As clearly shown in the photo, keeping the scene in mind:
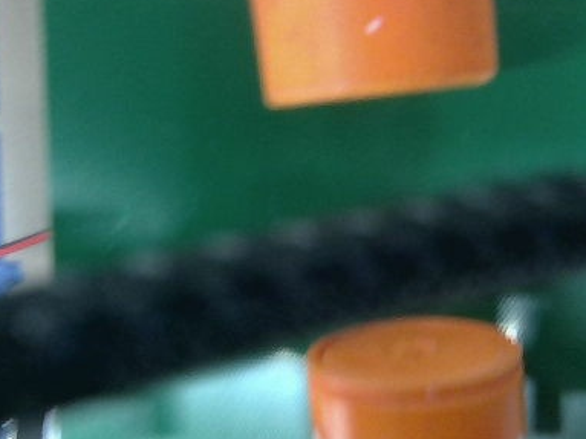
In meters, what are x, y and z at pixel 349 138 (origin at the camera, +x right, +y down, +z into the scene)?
(0.013, -0.018, 0.162)

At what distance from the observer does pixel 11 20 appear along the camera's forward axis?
0.761 ft

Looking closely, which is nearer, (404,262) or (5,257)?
(404,262)

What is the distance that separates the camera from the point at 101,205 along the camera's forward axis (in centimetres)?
16.7

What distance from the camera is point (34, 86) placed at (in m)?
0.235

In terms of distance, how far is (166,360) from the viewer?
0.163m

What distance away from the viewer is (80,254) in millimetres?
169

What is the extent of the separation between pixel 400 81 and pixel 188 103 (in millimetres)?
52

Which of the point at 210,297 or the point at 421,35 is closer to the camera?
the point at 421,35

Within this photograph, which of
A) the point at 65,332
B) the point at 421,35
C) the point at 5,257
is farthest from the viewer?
the point at 5,257

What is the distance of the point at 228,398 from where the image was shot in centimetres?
17.3

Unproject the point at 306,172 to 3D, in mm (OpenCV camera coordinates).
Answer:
(3, -11, 164)

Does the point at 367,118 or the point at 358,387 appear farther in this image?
the point at 367,118

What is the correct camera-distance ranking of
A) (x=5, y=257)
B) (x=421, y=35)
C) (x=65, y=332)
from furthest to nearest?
(x=5, y=257)
(x=65, y=332)
(x=421, y=35)

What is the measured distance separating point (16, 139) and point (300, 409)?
0.445 feet

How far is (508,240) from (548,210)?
0.011 m

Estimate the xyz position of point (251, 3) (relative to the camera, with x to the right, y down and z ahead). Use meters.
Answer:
(-0.009, -0.047, 0.158)

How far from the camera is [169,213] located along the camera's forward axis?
0.547ft

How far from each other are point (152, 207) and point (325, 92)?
52 millimetres

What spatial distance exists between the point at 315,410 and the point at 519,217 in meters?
0.064

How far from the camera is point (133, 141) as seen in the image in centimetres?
16.5

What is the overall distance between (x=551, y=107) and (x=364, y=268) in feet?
0.181

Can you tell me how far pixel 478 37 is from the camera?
139 mm
